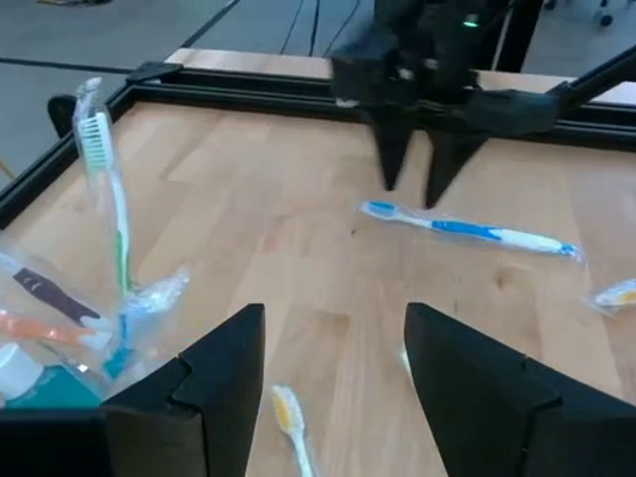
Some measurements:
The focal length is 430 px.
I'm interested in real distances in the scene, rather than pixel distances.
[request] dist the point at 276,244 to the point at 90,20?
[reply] Straight line: 369.0 cm.
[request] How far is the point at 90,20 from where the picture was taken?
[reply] About 319.0 cm from the camera.
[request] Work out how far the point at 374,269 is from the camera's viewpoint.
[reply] The point at 374,269 sits about 36.6 cm away.
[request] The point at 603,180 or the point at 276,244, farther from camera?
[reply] The point at 603,180, it's more distant.
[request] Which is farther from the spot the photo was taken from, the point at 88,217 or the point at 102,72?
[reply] The more distant is the point at 102,72.
